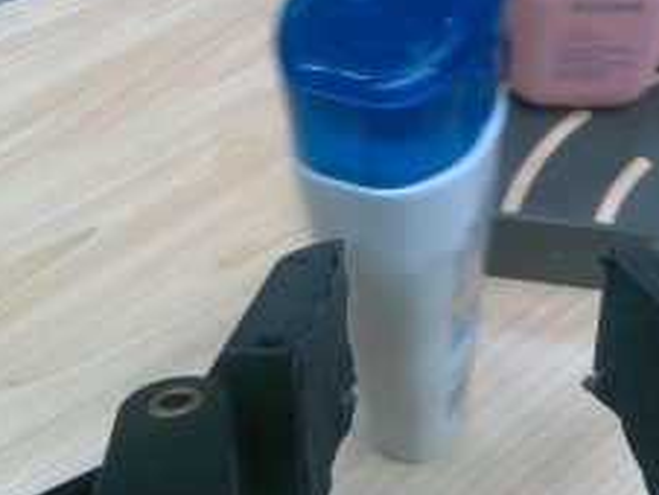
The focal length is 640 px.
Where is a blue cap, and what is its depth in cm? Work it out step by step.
Pixel: (392, 13)
Opposite edges: (280, 51), (498, 64)
Size in the image = sqrt((498 - 280)**2 + (64 - 51)**2) = 218 px
True size ~ 3.4 cm
Distance from the camera = focal length * true size / size in the image = 640 * 3.4 / 218 = 10.0 cm
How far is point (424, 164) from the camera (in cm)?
10.1
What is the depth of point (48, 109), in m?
0.324
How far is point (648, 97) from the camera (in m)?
0.317
